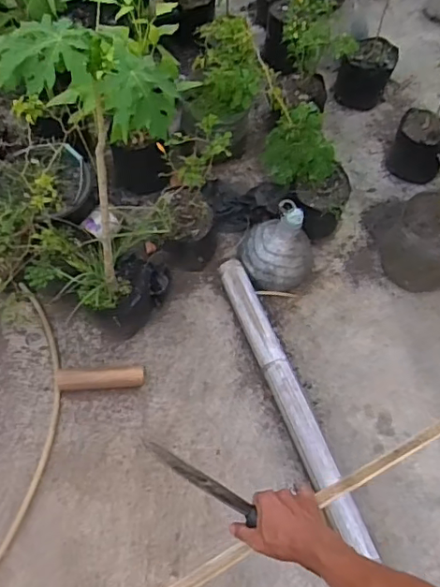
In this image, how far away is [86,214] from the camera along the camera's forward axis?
5.350 ft

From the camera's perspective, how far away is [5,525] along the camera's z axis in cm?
131.0

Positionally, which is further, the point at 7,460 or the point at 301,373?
the point at 301,373

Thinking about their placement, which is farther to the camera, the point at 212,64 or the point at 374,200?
the point at 374,200

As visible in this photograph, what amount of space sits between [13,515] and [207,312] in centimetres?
78.5

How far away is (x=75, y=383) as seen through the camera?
1498 millimetres

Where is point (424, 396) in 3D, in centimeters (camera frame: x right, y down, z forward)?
(56.0, 28.4, 147.7)

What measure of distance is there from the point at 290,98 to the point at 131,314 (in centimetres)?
95.7

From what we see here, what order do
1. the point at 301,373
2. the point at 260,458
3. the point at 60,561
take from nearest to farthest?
the point at 60,561
the point at 260,458
the point at 301,373

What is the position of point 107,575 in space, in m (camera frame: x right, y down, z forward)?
(-0.276, 0.691, 1.259)

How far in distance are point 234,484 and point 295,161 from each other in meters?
0.928

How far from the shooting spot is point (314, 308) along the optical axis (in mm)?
1677

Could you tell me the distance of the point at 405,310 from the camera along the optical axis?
65.40 inches

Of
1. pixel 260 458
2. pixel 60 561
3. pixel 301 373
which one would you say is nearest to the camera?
pixel 60 561

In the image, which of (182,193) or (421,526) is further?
(182,193)

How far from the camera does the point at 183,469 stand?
73.2cm

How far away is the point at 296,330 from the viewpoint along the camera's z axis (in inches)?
63.60

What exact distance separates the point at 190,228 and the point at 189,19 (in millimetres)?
992

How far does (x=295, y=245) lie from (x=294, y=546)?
3.656ft

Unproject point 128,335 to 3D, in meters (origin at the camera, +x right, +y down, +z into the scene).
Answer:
(-0.271, 0.126, 1.572)

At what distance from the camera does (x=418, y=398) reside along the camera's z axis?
1.482m

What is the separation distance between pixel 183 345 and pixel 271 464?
0.430 metres

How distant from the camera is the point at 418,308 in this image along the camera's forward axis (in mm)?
1653
